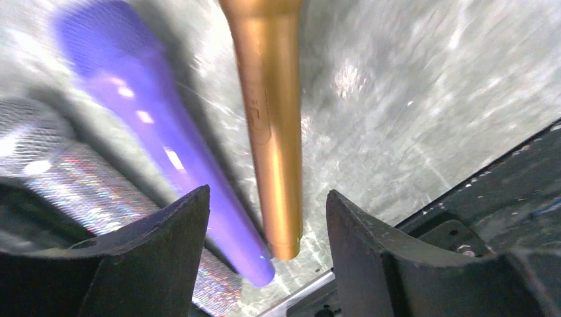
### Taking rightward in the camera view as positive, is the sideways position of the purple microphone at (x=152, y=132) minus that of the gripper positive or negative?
negative

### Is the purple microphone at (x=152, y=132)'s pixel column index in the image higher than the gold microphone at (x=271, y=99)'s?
no

